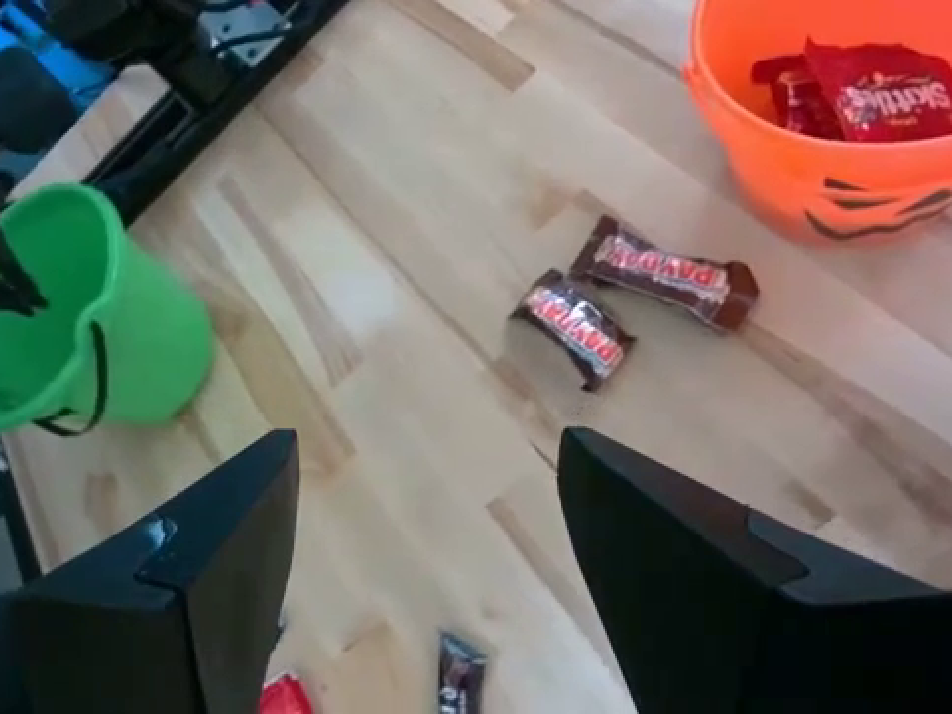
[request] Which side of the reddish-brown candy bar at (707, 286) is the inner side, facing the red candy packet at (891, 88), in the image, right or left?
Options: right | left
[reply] right
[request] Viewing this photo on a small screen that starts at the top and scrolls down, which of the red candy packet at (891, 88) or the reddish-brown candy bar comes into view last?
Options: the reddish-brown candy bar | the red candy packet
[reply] the reddish-brown candy bar
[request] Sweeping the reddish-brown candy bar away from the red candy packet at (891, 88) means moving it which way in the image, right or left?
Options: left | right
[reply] left
